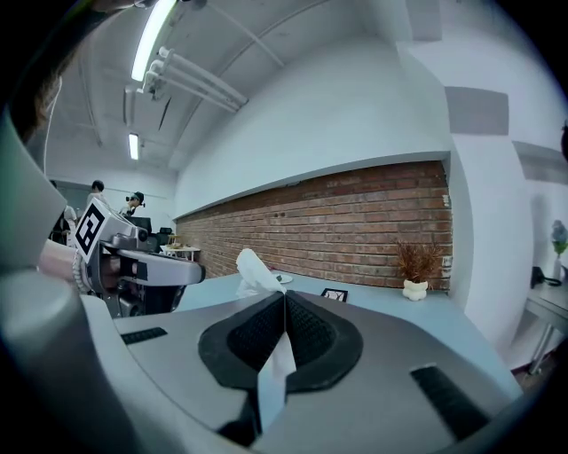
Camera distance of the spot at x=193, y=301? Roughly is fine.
About 0.44 m.
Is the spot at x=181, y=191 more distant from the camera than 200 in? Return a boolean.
false
